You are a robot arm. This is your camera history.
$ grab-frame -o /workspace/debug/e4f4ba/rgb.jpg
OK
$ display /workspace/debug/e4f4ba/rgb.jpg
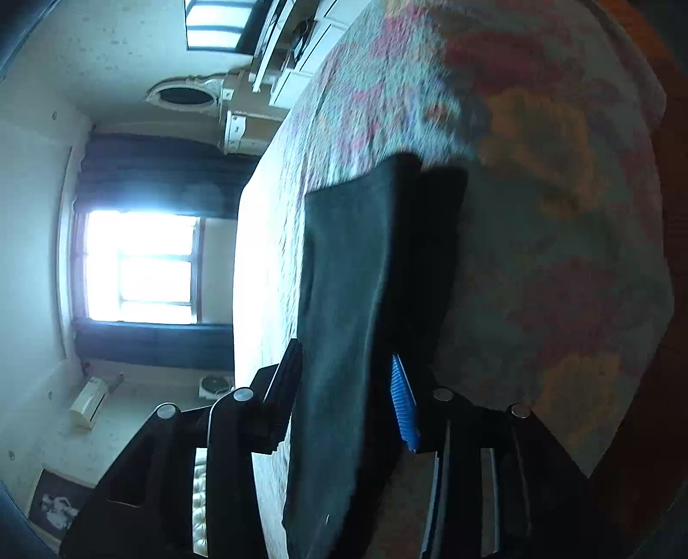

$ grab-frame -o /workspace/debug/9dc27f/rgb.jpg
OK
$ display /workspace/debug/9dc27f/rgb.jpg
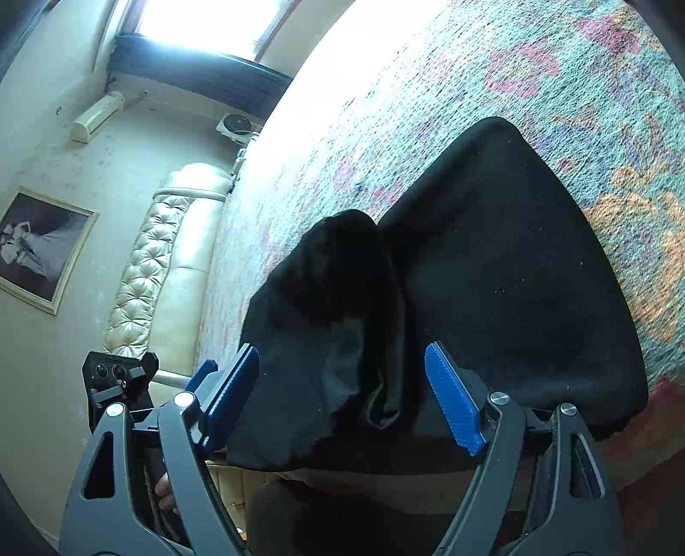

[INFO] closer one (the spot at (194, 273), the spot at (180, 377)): spot at (180, 377)
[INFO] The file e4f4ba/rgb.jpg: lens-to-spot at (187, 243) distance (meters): 2.94
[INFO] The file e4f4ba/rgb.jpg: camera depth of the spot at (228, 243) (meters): 3.03
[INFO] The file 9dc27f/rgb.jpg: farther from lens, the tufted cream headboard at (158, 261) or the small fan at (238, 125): small fan
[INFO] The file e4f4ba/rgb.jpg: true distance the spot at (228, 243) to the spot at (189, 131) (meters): 1.53
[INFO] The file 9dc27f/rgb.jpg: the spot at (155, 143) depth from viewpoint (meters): 1.93
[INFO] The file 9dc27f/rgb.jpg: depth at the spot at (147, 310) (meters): 1.17
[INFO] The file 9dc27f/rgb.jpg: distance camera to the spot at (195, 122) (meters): 2.33
